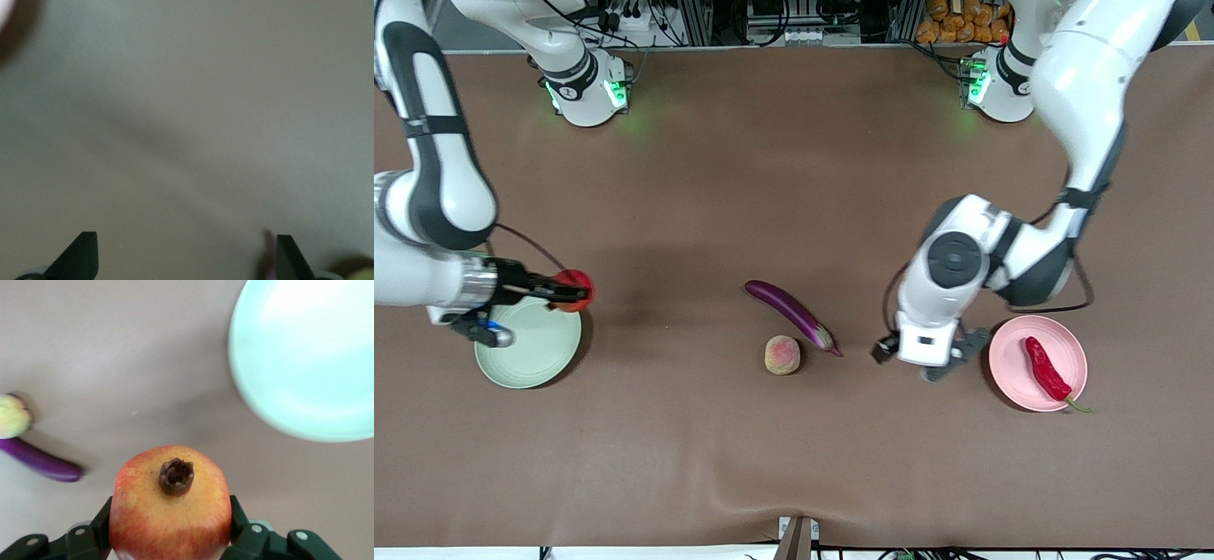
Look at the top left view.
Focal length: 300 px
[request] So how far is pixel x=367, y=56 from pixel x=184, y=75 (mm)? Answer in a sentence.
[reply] Taking depth into account, pixel x=367, y=56 and pixel x=184, y=75 are 169 millimeters apart.
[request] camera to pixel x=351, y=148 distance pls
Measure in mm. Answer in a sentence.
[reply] Looking through the camera, pixel x=351, y=148 is about 275 millimeters away.
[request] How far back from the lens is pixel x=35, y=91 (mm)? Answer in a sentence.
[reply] The camera depth at pixel x=35, y=91 is 284 millimeters.
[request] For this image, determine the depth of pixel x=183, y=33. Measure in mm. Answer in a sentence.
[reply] The depth of pixel x=183, y=33 is 272 millimeters.
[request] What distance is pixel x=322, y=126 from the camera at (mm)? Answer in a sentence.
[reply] In camera coordinates, pixel x=322, y=126 has a depth of 274 millimeters.
